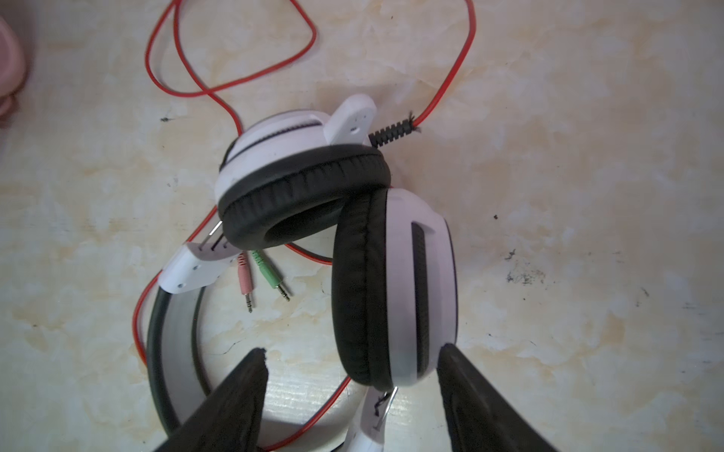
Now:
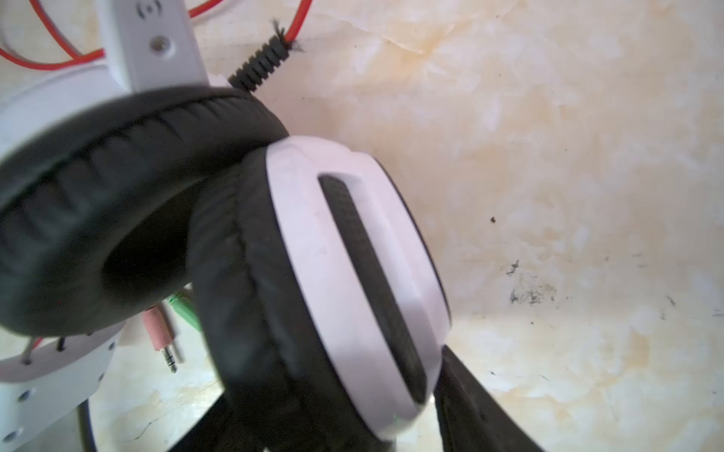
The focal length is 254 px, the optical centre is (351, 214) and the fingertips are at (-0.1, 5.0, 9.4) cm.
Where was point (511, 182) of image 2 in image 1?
[512, 189]
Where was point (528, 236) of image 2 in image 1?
[524, 231]
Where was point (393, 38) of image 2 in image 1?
[424, 79]
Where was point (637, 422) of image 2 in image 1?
[611, 388]
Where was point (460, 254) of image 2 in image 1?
[469, 241]
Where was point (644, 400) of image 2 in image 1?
[618, 371]
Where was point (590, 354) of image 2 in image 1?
[572, 328]
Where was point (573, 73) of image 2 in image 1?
[566, 107]
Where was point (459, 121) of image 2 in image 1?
[472, 141]
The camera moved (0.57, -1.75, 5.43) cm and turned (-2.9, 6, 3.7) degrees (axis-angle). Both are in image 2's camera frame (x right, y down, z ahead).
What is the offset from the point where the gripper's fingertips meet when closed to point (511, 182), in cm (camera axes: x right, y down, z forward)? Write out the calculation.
Match in image 1: (512, 189)
Lens distortion: small
With the camera's turn undone = (512, 189) rotated by (2.9, -6, -3.7) degrees = (476, 169)
Disparity in x = 476 - 511 = -35 px
Pixels from centre = 476 - 351 = 125 px
Depth = (focal length * move right - pixels from centre * move ahead) / disparity = (254 * 0.57 - 125 * 5.43) / (-35) = (144.78 - 678.75) / (-35) = -533.97 / (-35) = 15.3 cm
Right of the camera = (x - centre x) * depth / focal length = (511 - 351) * 15.3 / 254 = 9.6 cm
Down from the camera = (y - centre y) * depth / focal length = (182 - 214) * 15.3 / 254 = -1.9 cm
From the fingertips = (right, down, depth) - fingertips = (9.6, -1.9, 15.3) - (-0.1, 5.0, 9.4) = (9.7, -6.9, 5.9) cm
Would closing now pinch that exact spot? no
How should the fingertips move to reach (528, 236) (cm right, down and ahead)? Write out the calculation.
Match in image 1: (524, 231)
Lens distortion: small
With the camera's turn undone = (524, 231) rotated by (2.9, -6, -3.7) degrees = (488, 208)
Disparity in x = 488 - 528 = -40 px
Pixels from centre = 488 - 351 = 137 px
Depth = (focal length * move right - pixels from centre * move ahead) / disparity = (254 * 0.57 - 137 * 5.43) / (-40) = (144.78 - 743.91) / (-40) = -599.13 / (-40) = 15.0 cm
Right of the camera = (x - centre x) * depth / focal length = (528 - 351) * 15.0 / 254 = 10.5 cm
Down from the camera = (y - centre y) * depth / focal length = (236 - 214) * 15.0 / 254 = 1.3 cm
From the fingertips = (right, down, depth) - fingertips = (10.5, 1.3, 15.0) - (-0.1, 5.0, 9.4) = (10.6, -3.7, 5.6) cm
Would closing now pinch that exact spot? no
